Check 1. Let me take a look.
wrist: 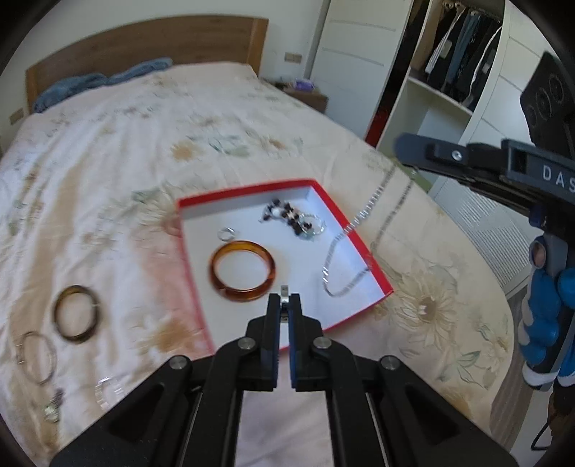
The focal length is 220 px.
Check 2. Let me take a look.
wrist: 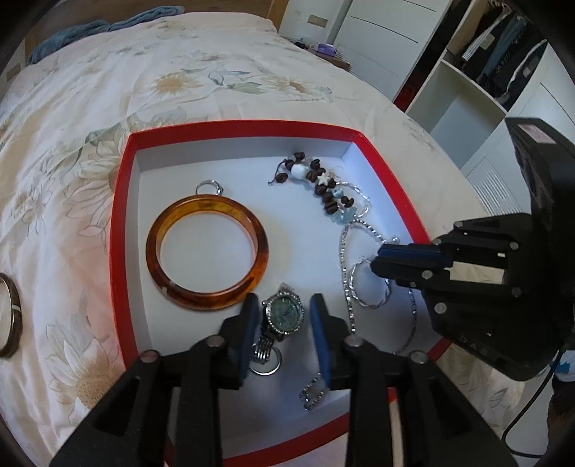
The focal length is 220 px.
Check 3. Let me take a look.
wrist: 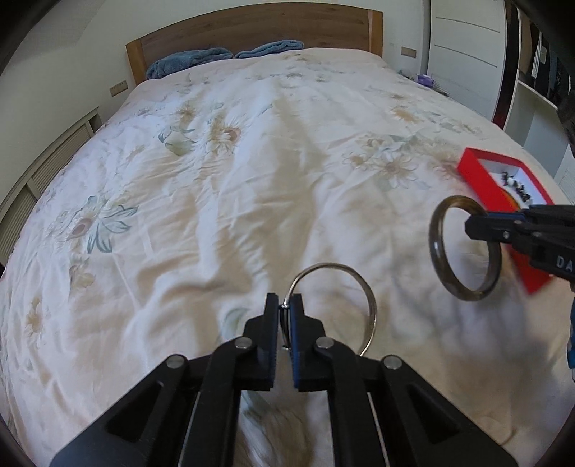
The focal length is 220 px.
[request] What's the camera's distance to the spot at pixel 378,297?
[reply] 0.15 m
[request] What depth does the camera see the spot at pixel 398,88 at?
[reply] 0.55 m
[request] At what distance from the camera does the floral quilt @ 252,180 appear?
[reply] 0.19 m
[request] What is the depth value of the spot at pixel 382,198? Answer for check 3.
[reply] 0.21 m
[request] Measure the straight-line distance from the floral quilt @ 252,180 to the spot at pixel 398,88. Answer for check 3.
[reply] 0.73 m
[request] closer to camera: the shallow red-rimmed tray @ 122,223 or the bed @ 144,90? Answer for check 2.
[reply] The shallow red-rimmed tray
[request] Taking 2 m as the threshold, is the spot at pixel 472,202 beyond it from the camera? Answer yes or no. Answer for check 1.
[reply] No
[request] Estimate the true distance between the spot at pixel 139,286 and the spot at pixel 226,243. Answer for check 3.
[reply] 0.08 m
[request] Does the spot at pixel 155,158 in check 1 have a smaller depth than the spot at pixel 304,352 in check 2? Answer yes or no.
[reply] No
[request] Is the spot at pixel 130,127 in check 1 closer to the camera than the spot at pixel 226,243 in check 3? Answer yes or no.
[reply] No
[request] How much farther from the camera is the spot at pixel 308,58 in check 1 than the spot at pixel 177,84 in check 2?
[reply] 1.21 m
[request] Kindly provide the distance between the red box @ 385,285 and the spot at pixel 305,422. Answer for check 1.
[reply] 0.18 m
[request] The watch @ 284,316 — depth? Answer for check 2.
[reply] 0.11 m
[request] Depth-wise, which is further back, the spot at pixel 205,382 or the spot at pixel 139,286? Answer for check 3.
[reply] The spot at pixel 139,286
